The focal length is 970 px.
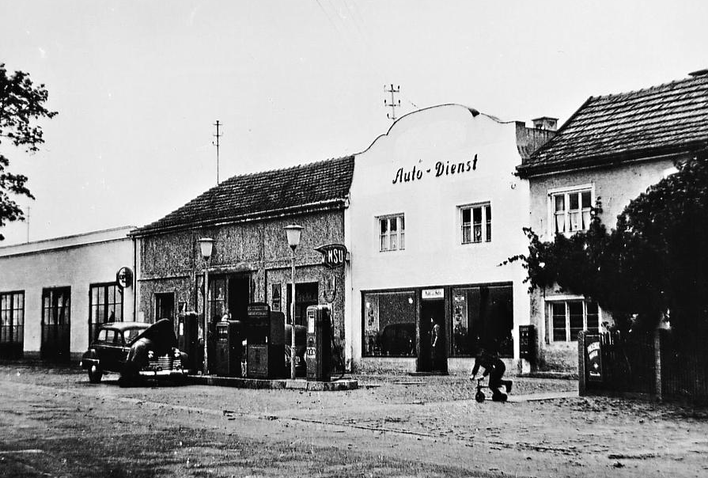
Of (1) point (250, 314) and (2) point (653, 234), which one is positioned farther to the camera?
(1) point (250, 314)

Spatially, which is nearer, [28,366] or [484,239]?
[484,239]

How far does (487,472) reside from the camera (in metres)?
9.29

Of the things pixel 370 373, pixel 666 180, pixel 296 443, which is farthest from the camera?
pixel 370 373

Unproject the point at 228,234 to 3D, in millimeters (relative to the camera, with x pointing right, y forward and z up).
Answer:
(-3837, 29666, 133)

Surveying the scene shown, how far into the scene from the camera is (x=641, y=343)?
14.8 meters

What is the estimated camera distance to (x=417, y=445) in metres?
11.3

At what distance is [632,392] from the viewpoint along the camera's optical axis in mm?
14837

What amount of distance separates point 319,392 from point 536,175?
21.7 feet

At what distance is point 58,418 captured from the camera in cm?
1464

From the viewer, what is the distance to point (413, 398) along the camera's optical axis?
17.1 meters

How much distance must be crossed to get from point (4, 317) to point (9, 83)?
14961 mm

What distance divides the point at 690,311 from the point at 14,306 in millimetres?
20615

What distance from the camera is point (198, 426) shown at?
13.4 meters

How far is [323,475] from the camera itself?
30.5 ft

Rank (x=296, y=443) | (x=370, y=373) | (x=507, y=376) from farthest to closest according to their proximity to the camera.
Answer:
1. (x=370, y=373)
2. (x=507, y=376)
3. (x=296, y=443)

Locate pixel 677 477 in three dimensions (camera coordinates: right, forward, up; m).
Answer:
(2.99, 9.08, -2.20)

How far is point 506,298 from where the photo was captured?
2198 centimetres

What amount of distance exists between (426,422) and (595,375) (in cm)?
366

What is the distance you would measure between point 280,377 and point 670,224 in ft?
36.1

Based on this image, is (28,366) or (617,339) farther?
(28,366)

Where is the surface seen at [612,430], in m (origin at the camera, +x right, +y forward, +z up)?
(3.08, 11.70, -2.28)

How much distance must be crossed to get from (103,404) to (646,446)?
387 inches
